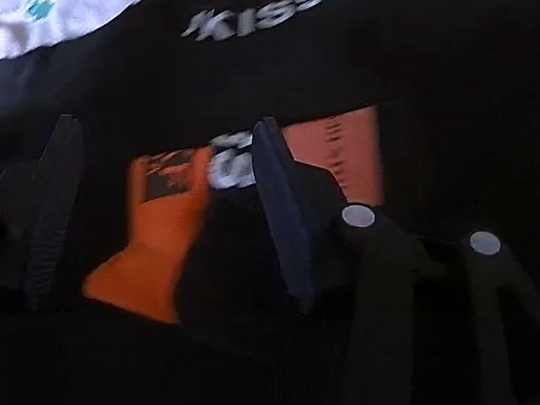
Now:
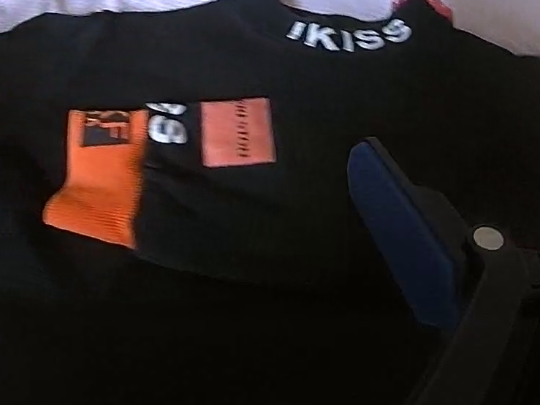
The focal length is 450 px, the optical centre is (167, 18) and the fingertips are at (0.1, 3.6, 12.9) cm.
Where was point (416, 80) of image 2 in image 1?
[343, 52]
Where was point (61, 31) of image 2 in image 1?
[7, 75]
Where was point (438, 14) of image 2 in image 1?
out of view
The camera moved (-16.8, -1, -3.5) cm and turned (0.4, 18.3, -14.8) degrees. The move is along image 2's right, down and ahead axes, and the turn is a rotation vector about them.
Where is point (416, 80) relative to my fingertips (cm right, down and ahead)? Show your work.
Same point in image 1: (343, 52)
Lens distortion: too large to triangulate
Estimated depth ≈ 26.5 cm
Right of the camera ≈ 16.7 cm
Down from the camera ≈ 4.2 cm
From the fingertips = (right, down, depth) - fingertips = (16.7, 4.2, 26.5) - (0.1, 3.6, 12.9) = (16.6, 0.6, 13.6) cm
If I closed now, would that point be between the fingertips? no
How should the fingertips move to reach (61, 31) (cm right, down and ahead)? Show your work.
Same point in image 1: (7, 75)
Lens distortion: small
Without the rotation = (7, 75) rotated by (-0.4, -18.3, 14.8) degrees = (-194, 17)
Parallax in x = -194 - 61 = -255 px
Pixels from centre = -194 - 167 = -361 px
Depth = (focal length × move right - pixels from centre × move ahead) / parallax = (450 × (-16.8) - (-361) × (-3.5)) / (-255) = (-7560 - 1263.5) / (-255) = -8823.5 / (-255) = 34.6 cm
Right of the camera ≈ -8.4 cm
Down from the camera ≈ 1.1 cm
From the fingertips = (right, down, depth) - fingertips = (-8.4, 1.1, 34.6) - (0.1, 3.6, 12.9) = (-8.5, -2.5, 21.7) cm
If I closed now, would that point be between the fingertips? no
